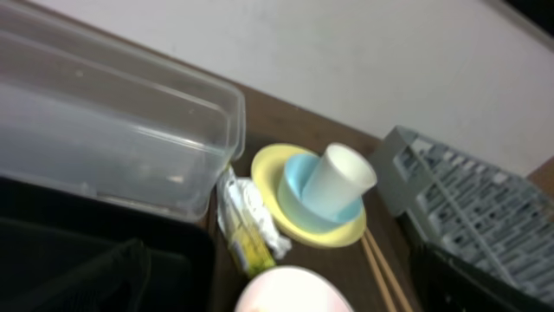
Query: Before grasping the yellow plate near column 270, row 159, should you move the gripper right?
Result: No.
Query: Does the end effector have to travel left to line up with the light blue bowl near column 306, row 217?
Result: No.
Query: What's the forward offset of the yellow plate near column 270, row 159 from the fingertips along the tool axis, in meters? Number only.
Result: 0.324
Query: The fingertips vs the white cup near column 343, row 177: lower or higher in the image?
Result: Lower.
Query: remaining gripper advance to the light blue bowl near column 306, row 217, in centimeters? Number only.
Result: 20.5
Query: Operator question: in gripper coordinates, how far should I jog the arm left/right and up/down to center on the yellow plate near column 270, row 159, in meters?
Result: left by 0.014 and down by 0.126
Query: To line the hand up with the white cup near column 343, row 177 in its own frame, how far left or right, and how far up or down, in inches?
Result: right by 3.0 and down by 3.8
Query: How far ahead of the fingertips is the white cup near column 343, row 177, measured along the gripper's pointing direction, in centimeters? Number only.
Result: 22.1
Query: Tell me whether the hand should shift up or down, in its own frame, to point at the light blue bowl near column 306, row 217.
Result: down
